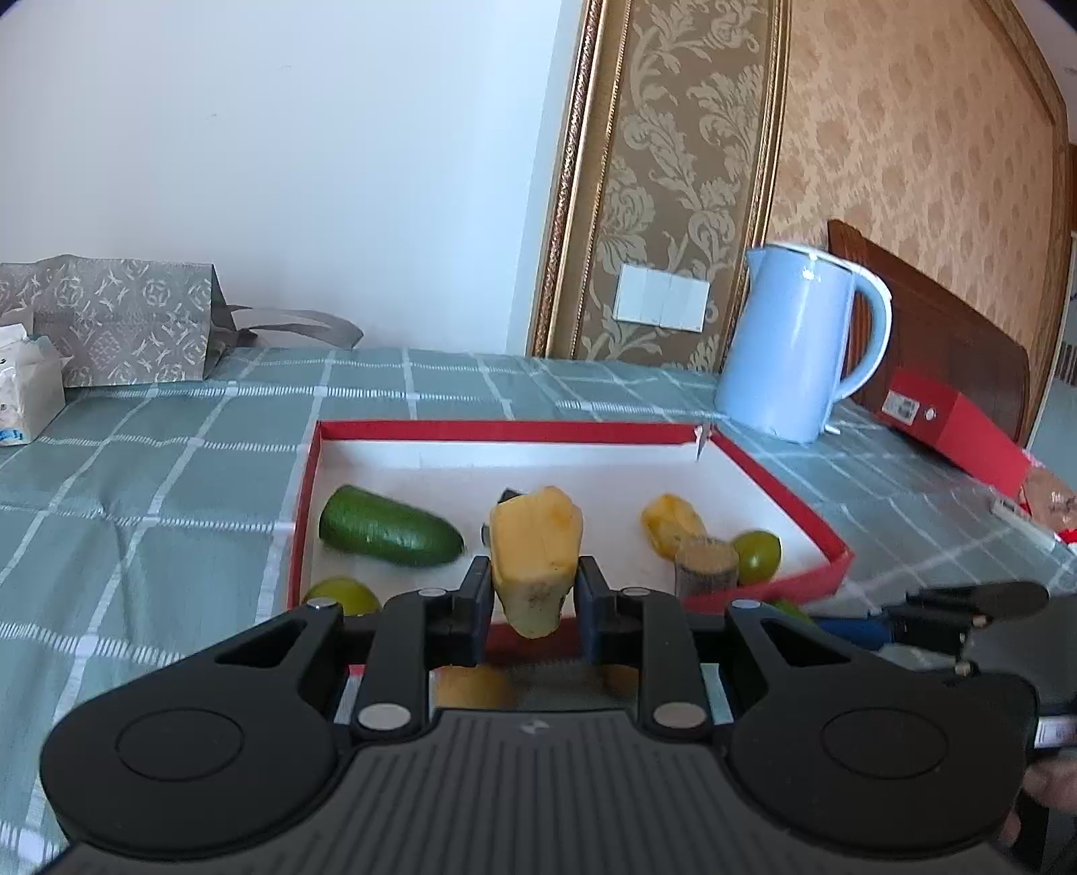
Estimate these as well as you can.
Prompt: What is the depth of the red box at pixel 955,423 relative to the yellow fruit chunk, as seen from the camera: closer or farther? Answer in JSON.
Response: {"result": "farther"}

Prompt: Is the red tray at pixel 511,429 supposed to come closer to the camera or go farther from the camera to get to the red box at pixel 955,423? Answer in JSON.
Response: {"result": "farther"}

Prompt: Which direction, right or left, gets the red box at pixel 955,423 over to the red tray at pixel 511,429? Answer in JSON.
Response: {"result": "left"}

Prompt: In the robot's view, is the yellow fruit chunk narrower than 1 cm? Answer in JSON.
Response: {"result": false}

